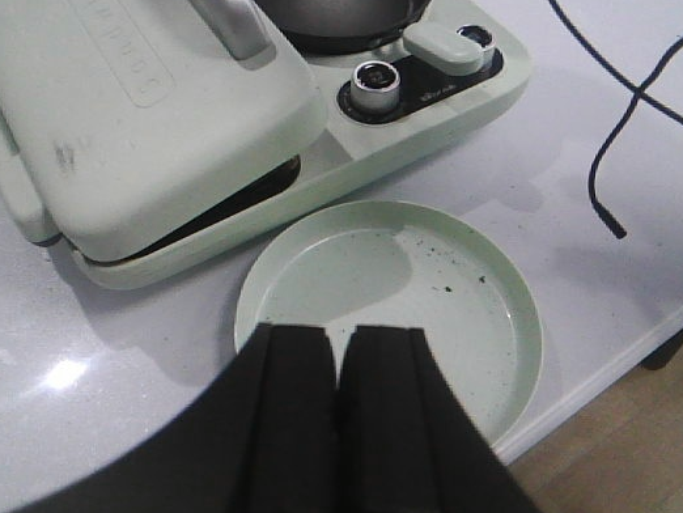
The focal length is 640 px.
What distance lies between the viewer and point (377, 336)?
110 mm

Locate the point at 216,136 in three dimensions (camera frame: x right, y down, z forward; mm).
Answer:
(-67, -64, 342)

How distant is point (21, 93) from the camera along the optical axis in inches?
14.72

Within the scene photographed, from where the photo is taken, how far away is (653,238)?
1.486 feet

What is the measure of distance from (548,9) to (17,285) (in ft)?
1.661

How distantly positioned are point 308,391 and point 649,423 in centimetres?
126.9

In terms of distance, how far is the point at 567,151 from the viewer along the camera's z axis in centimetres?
49.7

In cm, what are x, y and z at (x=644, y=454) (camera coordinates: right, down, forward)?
(53.6, 35.0, 116.3)

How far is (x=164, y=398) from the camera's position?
380mm

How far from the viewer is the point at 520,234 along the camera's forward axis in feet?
1.484

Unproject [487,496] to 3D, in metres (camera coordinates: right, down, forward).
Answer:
(0.016, 0.027, 0.074)

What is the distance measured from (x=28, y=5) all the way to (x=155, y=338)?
0.747ft

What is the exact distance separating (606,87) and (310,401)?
0.525 m

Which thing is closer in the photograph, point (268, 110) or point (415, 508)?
point (415, 508)

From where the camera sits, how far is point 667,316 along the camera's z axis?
419mm

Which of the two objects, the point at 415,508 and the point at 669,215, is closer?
the point at 415,508

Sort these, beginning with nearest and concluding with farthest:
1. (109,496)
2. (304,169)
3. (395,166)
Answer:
(109,496) < (304,169) < (395,166)

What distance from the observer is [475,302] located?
1.367ft

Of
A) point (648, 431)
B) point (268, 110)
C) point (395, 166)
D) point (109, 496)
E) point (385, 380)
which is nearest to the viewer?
point (109, 496)

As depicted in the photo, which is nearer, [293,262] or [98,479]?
[98,479]

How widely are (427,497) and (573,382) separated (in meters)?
0.348

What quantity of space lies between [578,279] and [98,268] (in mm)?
303

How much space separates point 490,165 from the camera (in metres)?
0.487
